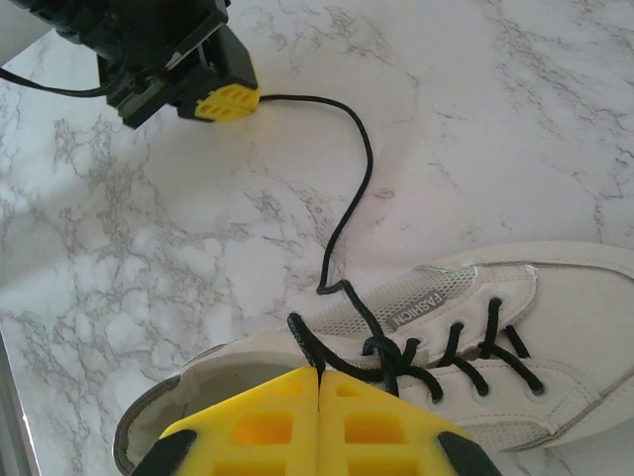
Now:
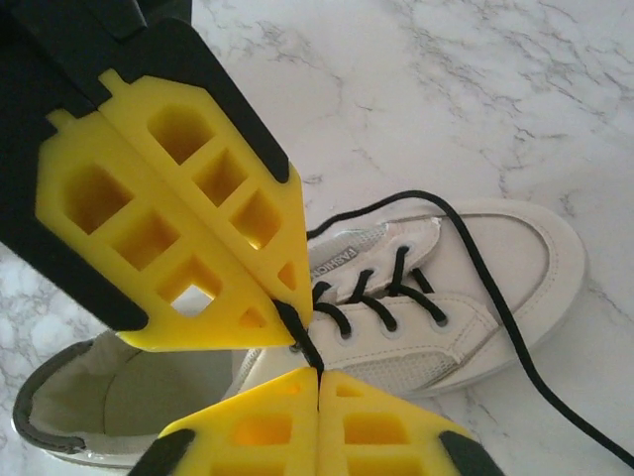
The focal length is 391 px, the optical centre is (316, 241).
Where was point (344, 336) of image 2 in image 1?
[435, 401]
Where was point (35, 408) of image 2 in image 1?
[130, 441]
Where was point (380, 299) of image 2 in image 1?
[472, 362]
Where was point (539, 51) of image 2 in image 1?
out of view
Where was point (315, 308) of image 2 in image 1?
[407, 372]
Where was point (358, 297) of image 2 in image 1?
[449, 359]
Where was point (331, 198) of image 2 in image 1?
[404, 216]
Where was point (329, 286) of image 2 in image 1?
[418, 342]
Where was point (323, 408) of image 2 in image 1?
on the gripper
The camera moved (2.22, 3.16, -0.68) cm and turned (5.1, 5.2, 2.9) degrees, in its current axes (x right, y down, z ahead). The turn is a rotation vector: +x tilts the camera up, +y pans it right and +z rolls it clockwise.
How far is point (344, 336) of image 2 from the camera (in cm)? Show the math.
Same point in image 1: (435, 401)
Lens distortion: small
With the camera's turn undone = (435, 401) rotated by (-5.1, -5.2, -2.9) degrees = (410, 433)
Disparity in y = 433 - 336 = 97 px
Pixels from centre = 433 - 241 = 192 px
Depth = (focal length × move down - pixels from centre × move ahead) / disparity = (391 × 3.16 - 192 × (-0.68)) / 97 = (1235.56 - (-130.56)) / 97 = 1366.12 / 97 = 14.1 cm
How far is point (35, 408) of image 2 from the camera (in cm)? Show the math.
Same point in image 1: (130, 441)
Lens distortion: small
With the camera's turn undone = (130, 441) rotated by (-5.1, -5.2, -2.9) degrees = (85, 510)
Disparity in y = 510 - 408 = 102 px
Pixels from centre = 510 - 241 = 269 px
Depth = (focal length × move down - pixels from centre × move ahead) / disparity = (391 × 3.16 - 269 × (-0.68)) / 102 = (1235.56 - (-182.92)) / 102 = 1418.48 / 102 = 13.9 cm
